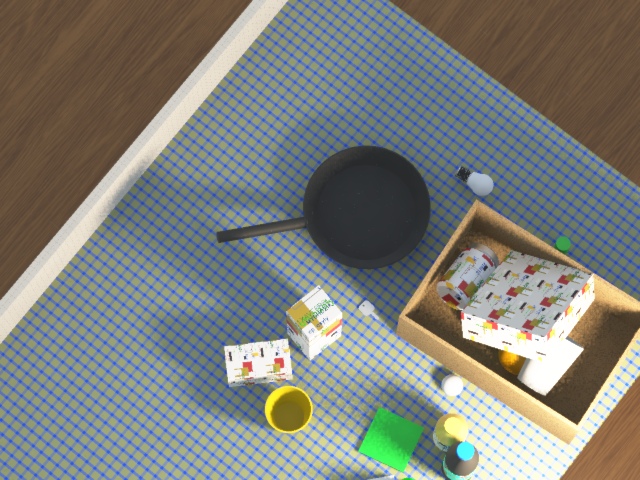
Q1. What distance is there between the bottle at (449, 431) and the box at (258, 362) (meters)? A rough figure will do.
A1. Roughly 0.4 meters.

Q2. From where this photo was taken, how far away is the bottle at (449, 431) (meters)? A rough figure will do.
A2. That's 4.1 meters.

Q3. Out of pixel (312, 358) and pixel (130, 121), which is closer in?
A3. Pixel (312, 358), I think.

